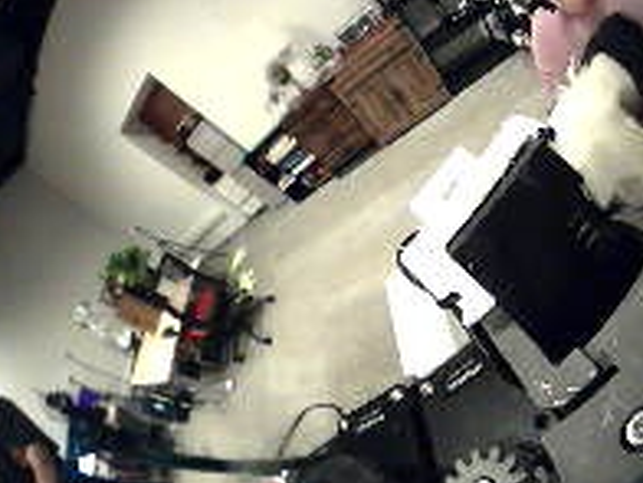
**distance from camera to the point at (155, 96)?
[A] 4.46 m
[B] 2.14 m**
B

**I'd like to know which is nearer the camera: the point at (346, 116) or the point at (109, 228).
[A] the point at (109, 228)
[B] the point at (346, 116)**
B

**Where along the depth axis is the point at (395, 146), counting from the camera?
[A] 1.25 m
[B] 2.06 m
[C] 0.75 m**
B

**I'm trying to tell which is farther from the camera, the point at (300, 175) or the point at (221, 60).
[A] the point at (221, 60)
[B] the point at (300, 175)**
B

**At what distance from the camera does the point at (447, 21) appear?
[A] 2.25 m
[B] 1.43 m**
B

**The point at (109, 228) from the point at (221, 60), distance?
[A] 3.65 m
[B] 7.28 m**
A

